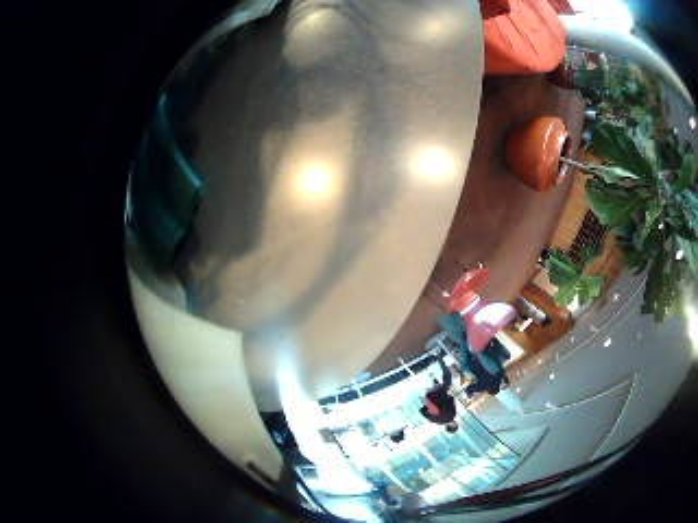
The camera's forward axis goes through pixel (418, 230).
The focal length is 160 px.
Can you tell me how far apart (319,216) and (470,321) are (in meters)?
1.449

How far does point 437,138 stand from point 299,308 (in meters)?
0.116

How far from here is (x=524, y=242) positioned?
2.790 metres

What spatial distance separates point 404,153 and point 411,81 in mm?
32

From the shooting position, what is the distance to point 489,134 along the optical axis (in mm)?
1114

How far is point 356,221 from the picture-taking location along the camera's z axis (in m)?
0.072

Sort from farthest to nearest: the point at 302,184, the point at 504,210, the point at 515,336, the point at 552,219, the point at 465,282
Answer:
the point at 515,336 > the point at 552,219 > the point at 504,210 > the point at 465,282 > the point at 302,184

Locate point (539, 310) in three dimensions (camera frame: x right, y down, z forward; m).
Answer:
(4.339, 2.879, 4.625)

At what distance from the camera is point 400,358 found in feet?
7.575

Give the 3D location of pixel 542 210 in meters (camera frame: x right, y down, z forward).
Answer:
(2.282, -0.369, 2.568)

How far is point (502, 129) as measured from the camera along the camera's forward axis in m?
1.172

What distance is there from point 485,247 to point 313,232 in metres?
2.013

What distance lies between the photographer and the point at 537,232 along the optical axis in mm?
3023

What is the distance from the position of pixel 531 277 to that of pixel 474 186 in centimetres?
558.3

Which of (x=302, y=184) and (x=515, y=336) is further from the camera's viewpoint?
(x=515, y=336)

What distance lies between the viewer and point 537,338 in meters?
4.131

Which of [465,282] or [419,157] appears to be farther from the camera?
[465,282]

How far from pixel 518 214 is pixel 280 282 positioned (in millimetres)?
2453

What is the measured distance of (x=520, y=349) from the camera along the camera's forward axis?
4.288 m

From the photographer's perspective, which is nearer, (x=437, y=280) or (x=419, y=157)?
(x=419, y=157)

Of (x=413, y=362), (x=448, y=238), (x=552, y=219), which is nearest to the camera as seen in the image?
(x=448, y=238)

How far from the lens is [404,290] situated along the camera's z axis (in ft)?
0.377

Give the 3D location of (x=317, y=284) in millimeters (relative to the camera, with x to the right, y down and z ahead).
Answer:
(-52, 28, 73)
